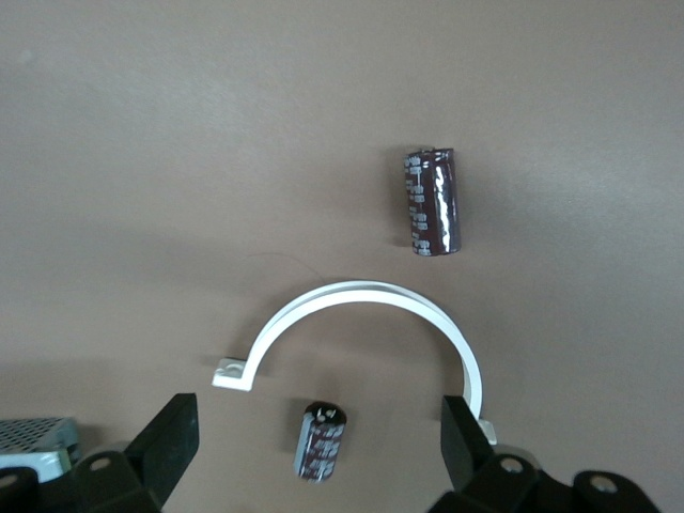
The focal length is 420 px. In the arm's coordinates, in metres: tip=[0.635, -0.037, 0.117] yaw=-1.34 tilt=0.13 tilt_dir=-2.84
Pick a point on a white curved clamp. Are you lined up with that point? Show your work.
White curved clamp: pixel (363, 299)
Spot straight below the gripper: (328, 312)
Gap right in the picture ~ 0.022 m
Gap up in the picture ~ 0.016 m
Picture right, in the arm's axes = (cos(yaw), sin(yaw)) = (cos(-1.34), sin(-1.34)) = (0.229, -0.973)
Picture up, in the arm's axes = (-sin(yaw), cos(yaw)) = (0.973, 0.229)
Move = gap right * picture right + gap up * picture up = 0.022 * (0.229, -0.973) + 0.016 * (0.973, 0.229) = (0.021, -0.018) m
Goal = tip + move = (0.635, -0.037) + (0.021, -0.018) = (0.656, -0.055) m
Length of the move = sqrt(0.021**2 + (-0.018)**2) = 0.028 m
Lined up (within 0.02 m)? 0.028 >= 0.02, so no
